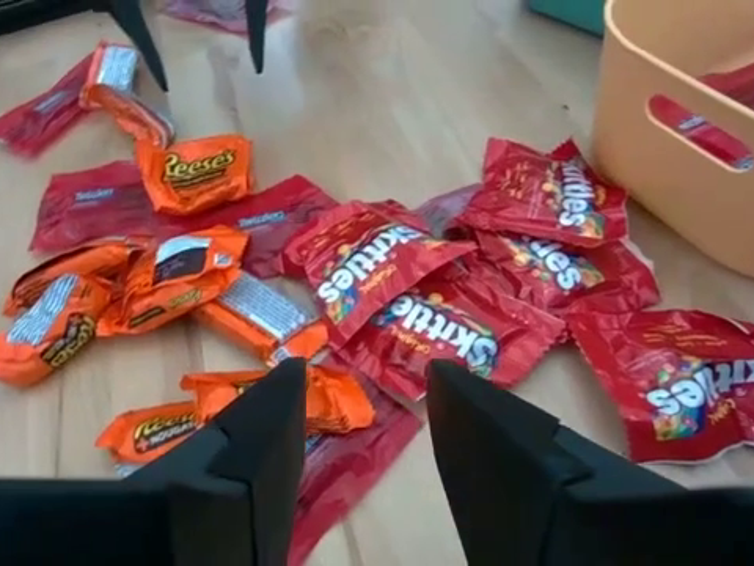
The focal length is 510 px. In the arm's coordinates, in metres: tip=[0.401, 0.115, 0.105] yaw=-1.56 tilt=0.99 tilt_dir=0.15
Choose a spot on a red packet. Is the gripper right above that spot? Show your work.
Red packet: at (698, 370)
Going straight down, the gripper lands at: (409, 495)
Offset right in the picture: about 0.112 m
Offset up in the picture: about 0.037 m
Picture right, in the arm's axes = (cos(yaw), sin(yaw)) = (cos(-1.56), sin(-1.56)) = (0.011, -1.000)
Picture up, in the arm's axes = (-sin(yaw), cos(yaw)) = (1.000, 0.011)
Move = offset right * picture right + offset up * picture up = 0.112 * (0.011, -1.000) + 0.037 * (1.000, 0.011) = (0.038, -0.112) m
Goal = tip + move = (0.401, 0.115) + (0.038, -0.112) = (0.439, 0.003) m
Distance to move = sqrt(0.038^2 + (-0.112)^2) = 0.118 m
Lined up (within 0.02 m)? 0.118 >= 0.02, so no
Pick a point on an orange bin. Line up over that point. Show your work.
Orange bin: at (746, 213)
Going straight down, the gripper lands at: (409, 495)
Offset right in the picture: about 0.143 m
Offset up in the picture: about 0.090 m
Picture right, in the arm's axes = (cos(yaw), sin(yaw)) = (cos(-1.56), sin(-1.56)) = (0.011, -1.000)
Picture up, in the arm's axes = (-sin(yaw), cos(yaw)) = (1.000, 0.011)
Move = offset right * picture right + offset up * picture up = 0.143 * (0.011, -1.000) + 0.090 * (1.000, 0.011) = (0.092, -0.142) m
Goal = tip + move = (0.401, 0.115) + (0.092, -0.142) = (0.493, -0.027) m
Distance to move = sqrt(0.092^2 + (-0.142)^2) = 0.169 m
Lined up to begin with (within 0.02 m)? 0.169 >= 0.02, so no
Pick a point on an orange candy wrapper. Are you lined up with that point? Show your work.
Orange candy wrapper: at (198, 175)
Going straight down, the gripper lands at: (409, 495)
Offset right in the picture: about -0.103 m
Offset up in the picture: about 0.176 m
Picture right, in the arm's axes = (cos(yaw), sin(yaw)) = (cos(-1.56), sin(-1.56)) = (0.011, -1.000)
Picture up, in the arm's axes = (-sin(yaw), cos(yaw)) = (1.000, 0.011)
Move = offset right * picture right + offset up * picture up = -0.103 * (0.011, -1.000) + 0.176 * (1.000, 0.011) = (0.175, 0.105) m
Goal = tip + move = (0.401, 0.115) + (0.175, 0.105) = (0.576, 0.220) m
Distance to move = sqrt(0.175^2 + 0.105^2) = 0.204 m
Lined up (within 0.02 m)? 0.204 >= 0.02, so no
